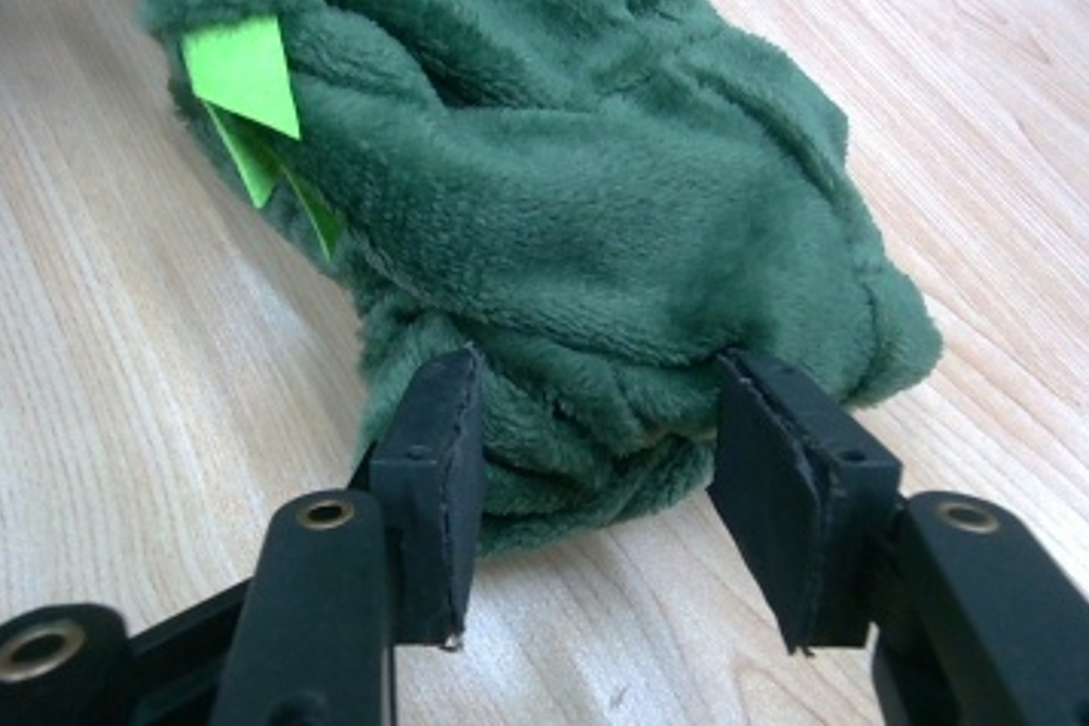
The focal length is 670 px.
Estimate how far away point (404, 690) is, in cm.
11.9
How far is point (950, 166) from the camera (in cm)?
22.9
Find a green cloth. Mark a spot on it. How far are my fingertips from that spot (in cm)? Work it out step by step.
Where the fingertips would meet: pixel (597, 398), depth ≈ 11.2 cm
Green cloth: pixel (571, 154), depth ≈ 11.2 cm
Forward = object depth - fingertip depth = 11.2 - 11.2 = 0.0 cm
Right of the fingertips ≈ -0.4 cm
Down from the fingertips ≈ -4.1 cm
Distance = √(forward² + right² + down²) = √(0.0² + (-0.4)² + (-4.1)²) = 4.1 cm
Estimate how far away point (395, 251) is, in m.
0.108
